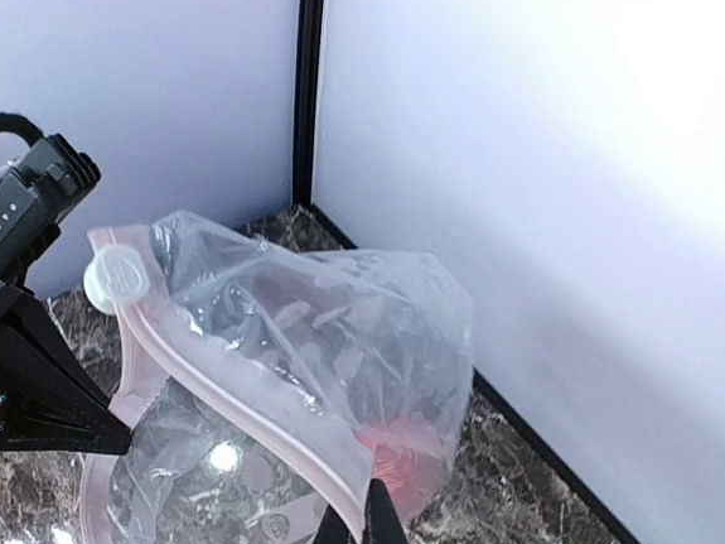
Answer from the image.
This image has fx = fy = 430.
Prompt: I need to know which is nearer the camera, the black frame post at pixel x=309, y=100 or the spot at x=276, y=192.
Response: That would be the black frame post at pixel x=309, y=100.

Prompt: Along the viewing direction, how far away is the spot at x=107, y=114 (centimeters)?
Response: It's roughly 54.5 centimeters from the lens.

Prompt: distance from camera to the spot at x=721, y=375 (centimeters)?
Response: Depth: 31.5 centimeters.

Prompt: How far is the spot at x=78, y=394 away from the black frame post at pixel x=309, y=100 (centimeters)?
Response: 68.8 centimeters or so.

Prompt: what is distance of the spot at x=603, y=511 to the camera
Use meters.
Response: Close to 0.464 meters.

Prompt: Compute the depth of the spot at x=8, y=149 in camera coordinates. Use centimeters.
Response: Around 46.2 centimeters.

